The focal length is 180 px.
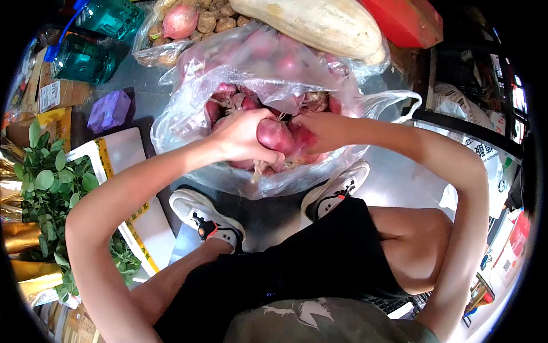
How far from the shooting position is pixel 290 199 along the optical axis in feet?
1.886

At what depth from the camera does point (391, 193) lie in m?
0.670

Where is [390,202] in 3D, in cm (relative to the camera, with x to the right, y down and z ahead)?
(58.8, 12.1, 68.1)

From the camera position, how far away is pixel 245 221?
0.594 meters

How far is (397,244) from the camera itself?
0.664 feet

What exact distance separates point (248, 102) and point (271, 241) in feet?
1.691

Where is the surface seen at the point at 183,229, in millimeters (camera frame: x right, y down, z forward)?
(-308, 194, 587)

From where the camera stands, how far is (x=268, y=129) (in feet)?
0.908

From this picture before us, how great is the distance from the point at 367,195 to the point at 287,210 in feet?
1.233

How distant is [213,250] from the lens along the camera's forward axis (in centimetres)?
37.5

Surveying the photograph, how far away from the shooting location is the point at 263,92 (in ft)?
0.844

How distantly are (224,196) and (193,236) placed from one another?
8.92 inches

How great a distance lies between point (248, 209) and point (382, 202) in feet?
1.981

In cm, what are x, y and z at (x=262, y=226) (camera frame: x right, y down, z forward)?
(-1.5, 17.8, 61.9)

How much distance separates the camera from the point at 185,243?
1.937ft

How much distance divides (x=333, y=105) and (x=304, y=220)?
41.0cm

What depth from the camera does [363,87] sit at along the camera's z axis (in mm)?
467

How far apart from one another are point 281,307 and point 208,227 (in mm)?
316
